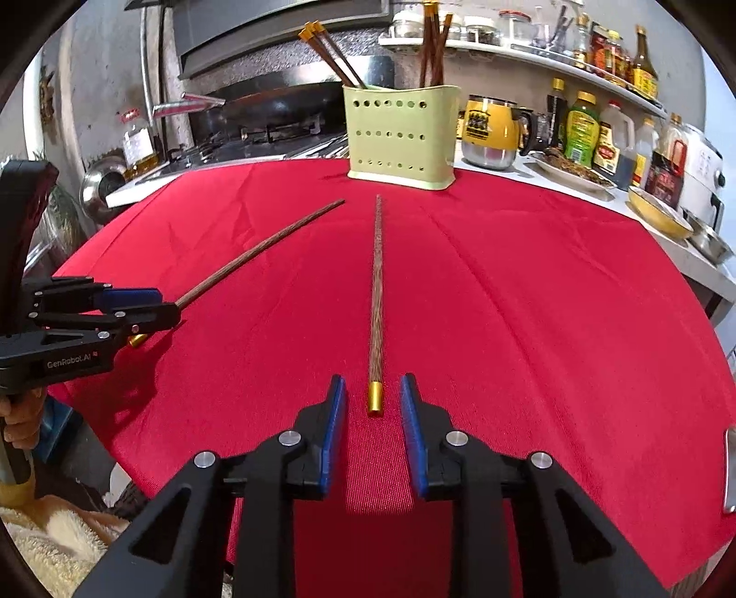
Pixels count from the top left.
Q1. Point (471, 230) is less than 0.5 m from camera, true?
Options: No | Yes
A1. Yes

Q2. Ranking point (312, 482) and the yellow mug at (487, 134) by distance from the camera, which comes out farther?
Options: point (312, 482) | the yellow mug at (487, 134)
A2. the yellow mug at (487, 134)

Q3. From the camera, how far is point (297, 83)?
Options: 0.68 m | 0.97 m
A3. 0.68 m

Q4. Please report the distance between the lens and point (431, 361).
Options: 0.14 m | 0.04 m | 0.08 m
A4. 0.14 m

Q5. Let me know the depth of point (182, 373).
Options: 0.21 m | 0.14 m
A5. 0.14 m

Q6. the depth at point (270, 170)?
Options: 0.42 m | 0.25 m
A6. 0.42 m

